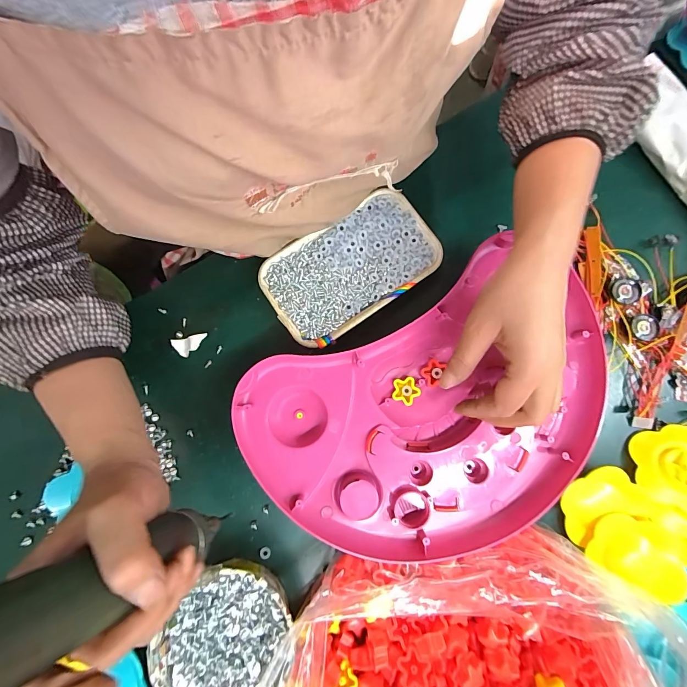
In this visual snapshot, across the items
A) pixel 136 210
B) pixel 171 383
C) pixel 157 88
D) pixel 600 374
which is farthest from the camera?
pixel 171 383

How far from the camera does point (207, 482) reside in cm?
32.0

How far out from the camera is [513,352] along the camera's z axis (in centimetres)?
23.8

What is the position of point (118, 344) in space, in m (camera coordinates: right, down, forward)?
(-0.198, 0.001, 0.291)

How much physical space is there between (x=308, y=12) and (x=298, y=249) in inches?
8.49

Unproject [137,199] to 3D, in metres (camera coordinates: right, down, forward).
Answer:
(-0.127, -0.089, 0.204)

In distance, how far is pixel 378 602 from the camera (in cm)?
27.1

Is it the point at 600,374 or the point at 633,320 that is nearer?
the point at 600,374

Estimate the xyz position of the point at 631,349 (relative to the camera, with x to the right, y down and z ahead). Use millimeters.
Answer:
(304, 6, 349)

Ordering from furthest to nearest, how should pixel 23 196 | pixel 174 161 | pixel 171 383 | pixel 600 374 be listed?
pixel 171 383 > pixel 600 374 > pixel 23 196 > pixel 174 161

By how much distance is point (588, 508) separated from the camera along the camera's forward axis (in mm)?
321

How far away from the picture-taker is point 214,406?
339 mm

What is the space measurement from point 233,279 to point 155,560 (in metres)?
0.262

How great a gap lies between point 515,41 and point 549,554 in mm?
419

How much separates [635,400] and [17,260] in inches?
22.26

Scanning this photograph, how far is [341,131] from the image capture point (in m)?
0.179

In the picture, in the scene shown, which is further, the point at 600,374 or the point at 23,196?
the point at 600,374

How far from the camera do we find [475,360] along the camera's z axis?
260mm

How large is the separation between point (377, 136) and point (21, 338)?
0.915 ft

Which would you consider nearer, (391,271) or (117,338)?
(117,338)

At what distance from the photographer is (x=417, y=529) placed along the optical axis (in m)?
0.292

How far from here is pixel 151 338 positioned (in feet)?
1.142

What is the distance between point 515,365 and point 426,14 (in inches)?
8.11
